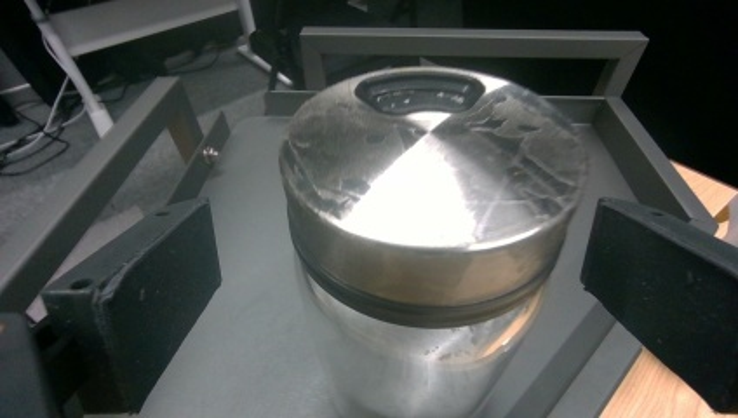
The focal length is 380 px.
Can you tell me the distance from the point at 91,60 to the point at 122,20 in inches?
17.31

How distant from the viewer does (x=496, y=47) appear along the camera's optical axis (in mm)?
241

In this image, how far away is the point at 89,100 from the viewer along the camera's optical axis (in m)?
1.598

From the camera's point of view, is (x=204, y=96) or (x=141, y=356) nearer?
(x=141, y=356)

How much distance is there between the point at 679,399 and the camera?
9.17 inches

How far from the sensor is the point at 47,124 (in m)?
1.657

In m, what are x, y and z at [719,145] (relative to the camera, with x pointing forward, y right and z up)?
(0.496, 0.464, 0.085)

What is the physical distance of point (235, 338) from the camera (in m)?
0.179

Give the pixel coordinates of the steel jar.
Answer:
(427, 235)

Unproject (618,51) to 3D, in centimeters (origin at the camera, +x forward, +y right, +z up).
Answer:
(23.0, 15.3, 9.7)

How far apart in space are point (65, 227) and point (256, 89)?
6.309ft

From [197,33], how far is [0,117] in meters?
1.002

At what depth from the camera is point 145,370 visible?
0.204 feet

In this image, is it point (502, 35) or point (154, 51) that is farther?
point (154, 51)

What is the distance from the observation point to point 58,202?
0.499ft

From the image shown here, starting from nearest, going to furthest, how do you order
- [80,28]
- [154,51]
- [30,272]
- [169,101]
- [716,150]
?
1. [30,272]
2. [169,101]
3. [716,150]
4. [80,28]
5. [154,51]

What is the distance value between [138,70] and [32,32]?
520 millimetres

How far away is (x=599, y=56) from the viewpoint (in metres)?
0.234
